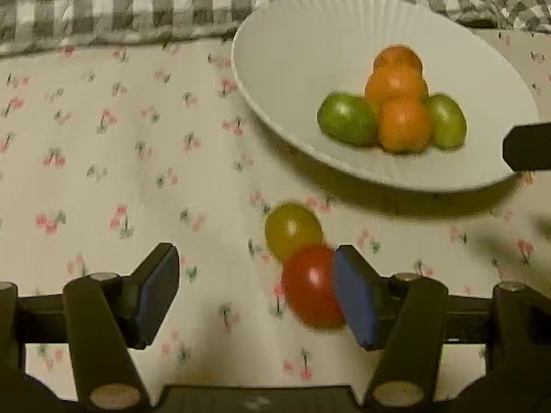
What gripper opening do I need for the green fruit @ (346, 117)?
3.5 cm.

From the camera, how far is the green fruit @ (346, 117)?
26.6 cm.

